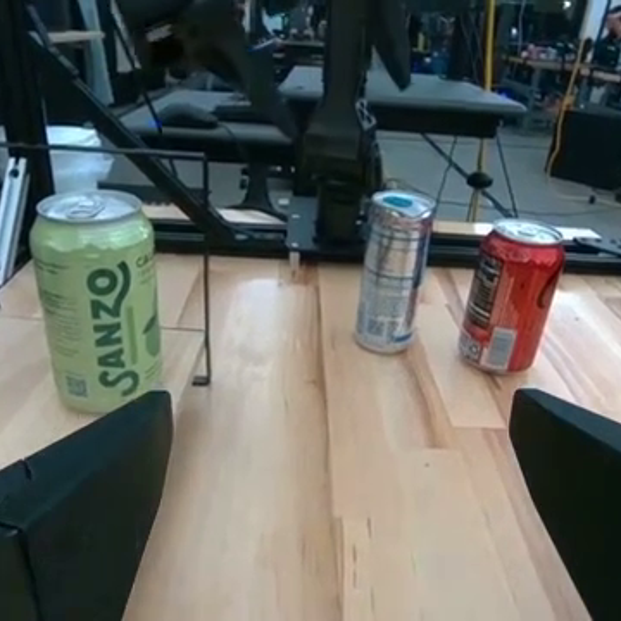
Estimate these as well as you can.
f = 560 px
After a horizontal flip of the picture, would the silver can at (395, 273) sit further to the right or left than the green can at (97, 301)?
left
If the robot's rightward approach in the camera view was meant to end in line with the green can at (97, 301), which error did it make, overshot or stopped short?
overshot
Subtracting the camera distance of the green can at (97, 301) from that of the silver can at (395, 273), is the result negative or positive?
positive
